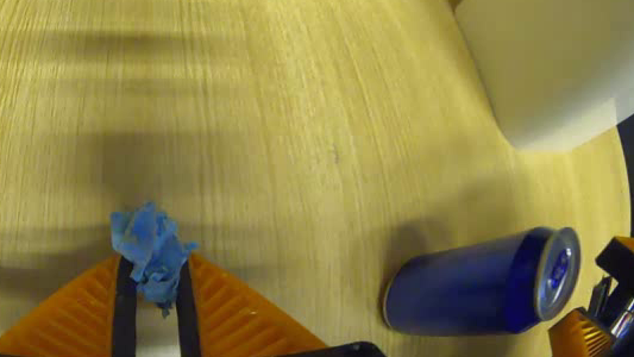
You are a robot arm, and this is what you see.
How far away does the surface at [113, 301] sit from the point where this was shot? ~10.0cm.
How far away does the surface at [403, 42] sit from the point where this was shot? ~31.0cm.
How far away does the surface at [80, 113] sit from the point where this was shot? ~18.0cm.
